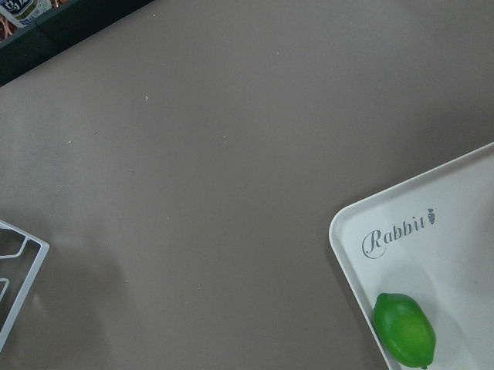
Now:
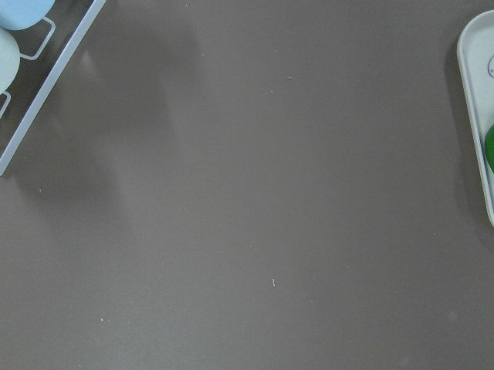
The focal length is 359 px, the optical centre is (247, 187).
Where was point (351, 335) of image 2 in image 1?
out of view
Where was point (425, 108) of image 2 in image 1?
[319, 294]
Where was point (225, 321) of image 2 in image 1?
out of view
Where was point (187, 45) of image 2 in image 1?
[114, 275]
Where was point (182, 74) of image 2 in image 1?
[112, 300]
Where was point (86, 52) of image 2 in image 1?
[36, 295]
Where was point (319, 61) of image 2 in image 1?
[222, 269]
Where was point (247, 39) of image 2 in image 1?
[160, 262]
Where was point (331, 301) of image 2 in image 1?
out of view
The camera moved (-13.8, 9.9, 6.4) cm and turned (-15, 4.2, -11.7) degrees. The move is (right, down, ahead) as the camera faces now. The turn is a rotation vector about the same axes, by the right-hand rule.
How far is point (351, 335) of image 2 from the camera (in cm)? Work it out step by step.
Match in image 1: out of view, so can't triangulate
Depth by eye ≈ 36.4 cm
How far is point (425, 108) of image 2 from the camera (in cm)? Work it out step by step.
Match in image 1: (319, 294)
Lens distortion: small
With the camera's turn undone = (319, 294) rotated by (15, -4.2, 11.7) degrees = (277, 206)
Shift in x = 277 - 425 = -148 px
Pixels from centre = 277 - 247 = 30 px
Depth = (focal length * move right - pixels from centre * move ahead) / shift = (359 * (-13.8) - 30 * 6.4) / (-148) = (-4954.2 - 192) / (-148) = -5146.2 / (-148) = 34.8 cm
